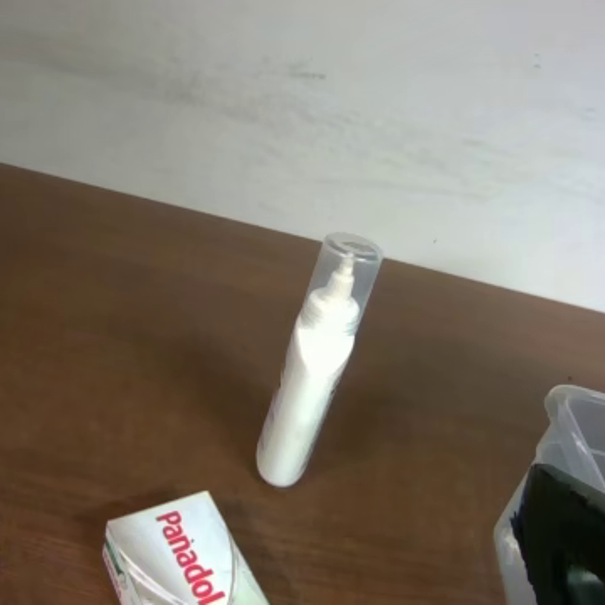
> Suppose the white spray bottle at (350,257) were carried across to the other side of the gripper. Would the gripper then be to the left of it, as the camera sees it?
no
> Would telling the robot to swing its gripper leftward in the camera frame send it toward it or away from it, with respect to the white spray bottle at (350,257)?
away from it
